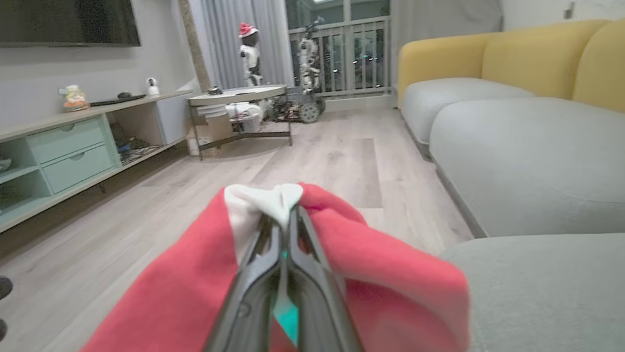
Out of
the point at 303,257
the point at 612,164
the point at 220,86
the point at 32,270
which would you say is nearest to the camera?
the point at 303,257

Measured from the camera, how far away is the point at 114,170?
1.739m

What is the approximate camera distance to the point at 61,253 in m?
1.255

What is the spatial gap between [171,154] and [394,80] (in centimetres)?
258.6

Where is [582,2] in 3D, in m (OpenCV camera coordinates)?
(1.610, -1.033, 1.928)

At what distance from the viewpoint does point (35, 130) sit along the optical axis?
1246 millimetres

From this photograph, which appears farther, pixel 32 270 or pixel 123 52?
pixel 123 52

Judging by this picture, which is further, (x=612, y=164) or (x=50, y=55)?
(x=50, y=55)

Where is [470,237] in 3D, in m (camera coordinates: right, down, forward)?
(0.537, 0.208, 1.134)

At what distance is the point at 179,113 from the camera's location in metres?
2.346

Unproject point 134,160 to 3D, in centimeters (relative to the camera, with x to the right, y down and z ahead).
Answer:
(-113.4, -9.9, 190.8)

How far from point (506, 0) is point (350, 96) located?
5.943 feet

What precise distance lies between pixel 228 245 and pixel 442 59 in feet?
9.830

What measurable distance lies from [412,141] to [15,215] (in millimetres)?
2294

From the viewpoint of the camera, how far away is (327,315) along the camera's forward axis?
0.071 m

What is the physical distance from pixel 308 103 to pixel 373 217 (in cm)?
225.5

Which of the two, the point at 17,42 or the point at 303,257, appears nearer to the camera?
the point at 303,257

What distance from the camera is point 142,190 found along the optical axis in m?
1.877

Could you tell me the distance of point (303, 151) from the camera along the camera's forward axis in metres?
2.342

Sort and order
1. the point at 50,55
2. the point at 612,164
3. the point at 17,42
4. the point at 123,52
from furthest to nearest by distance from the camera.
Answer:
the point at 123,52, the point at 50,55, the point at 17,42, the point at 612,164

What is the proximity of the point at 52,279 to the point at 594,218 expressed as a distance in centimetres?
158.8

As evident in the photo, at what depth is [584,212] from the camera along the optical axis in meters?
0.619

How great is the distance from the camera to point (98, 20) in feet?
6.374
